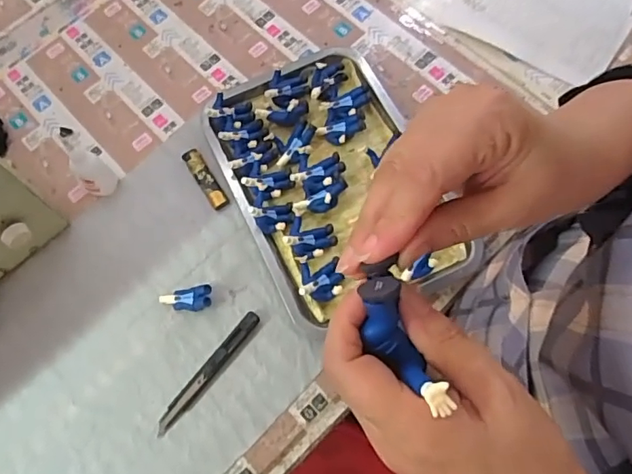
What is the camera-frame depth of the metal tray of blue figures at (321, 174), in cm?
56.8
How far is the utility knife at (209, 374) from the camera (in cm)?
50.5
